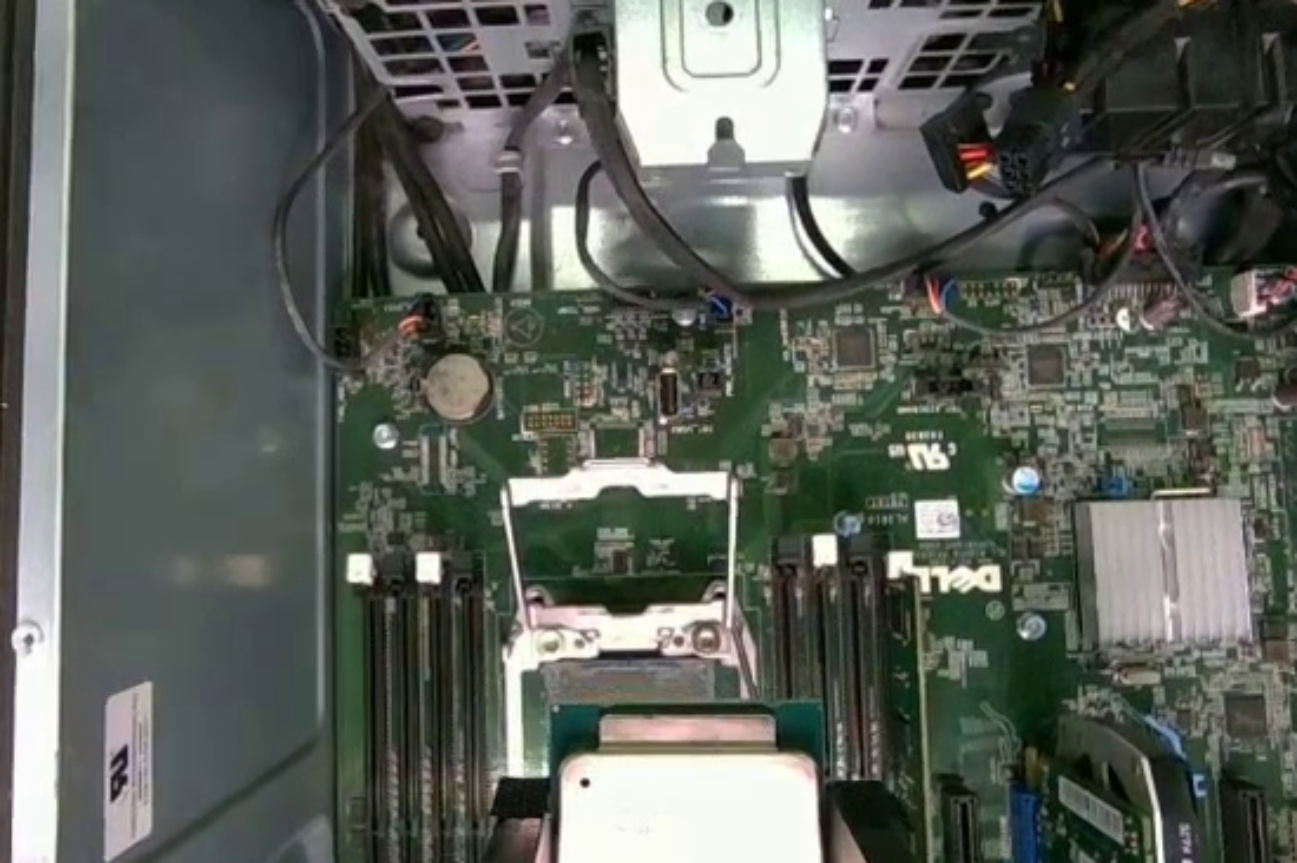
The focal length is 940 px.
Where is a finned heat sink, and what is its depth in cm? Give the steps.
Location: (1159, 571)
Opposite edges: (1084, 577), (1249, 569)
Apparent size = √((1249 - 1084)² + (577 - 569)²) = 165 px
Physical size ≈ 4.7 cm
Depth = focal length · physical size / apparent size = 940 · 4.7 / 165 = 26.8 cm
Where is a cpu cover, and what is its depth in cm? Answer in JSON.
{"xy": [616, 482], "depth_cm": 28.5}
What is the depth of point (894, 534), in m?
0.28
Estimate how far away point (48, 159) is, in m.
0.15
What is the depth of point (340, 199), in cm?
30.7
